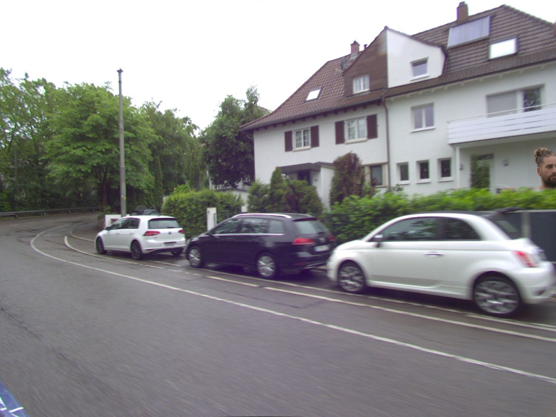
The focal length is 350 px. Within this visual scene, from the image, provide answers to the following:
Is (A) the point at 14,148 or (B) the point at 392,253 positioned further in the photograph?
(A) the point at 14,148

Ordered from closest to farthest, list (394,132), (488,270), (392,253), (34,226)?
(488,270)
(392,253)
(394,132)
(34,226)

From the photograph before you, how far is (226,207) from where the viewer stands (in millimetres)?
20620

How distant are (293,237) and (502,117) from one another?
12.3 metres

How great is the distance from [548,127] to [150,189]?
2490cm

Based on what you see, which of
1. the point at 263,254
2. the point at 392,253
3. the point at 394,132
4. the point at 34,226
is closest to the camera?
the point at 392,253

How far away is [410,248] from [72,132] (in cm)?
2437

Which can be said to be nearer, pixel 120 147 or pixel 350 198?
pixel 350 198

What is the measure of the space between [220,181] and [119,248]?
63.6ft

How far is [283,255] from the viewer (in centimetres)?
768

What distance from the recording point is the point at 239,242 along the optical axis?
8.41 metres

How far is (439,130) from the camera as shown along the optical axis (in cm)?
1750

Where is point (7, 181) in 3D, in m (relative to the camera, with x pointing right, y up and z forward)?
(-36.63, 3.51, 45.26)

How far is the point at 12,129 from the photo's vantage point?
3601 centimetres

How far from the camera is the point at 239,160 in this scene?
2840 centimetres

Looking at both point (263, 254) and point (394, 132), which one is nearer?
point (263, 254)

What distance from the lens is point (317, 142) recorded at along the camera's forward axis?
21.5 m

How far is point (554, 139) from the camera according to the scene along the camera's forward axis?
15.1m

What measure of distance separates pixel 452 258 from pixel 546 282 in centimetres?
113

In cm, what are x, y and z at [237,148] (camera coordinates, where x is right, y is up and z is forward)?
(-328, 471, 2793)

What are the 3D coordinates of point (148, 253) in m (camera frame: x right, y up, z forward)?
(-4.15, -1.40, 10.94)

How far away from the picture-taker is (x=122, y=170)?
24.6 meters

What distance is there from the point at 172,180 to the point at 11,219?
19.2 m
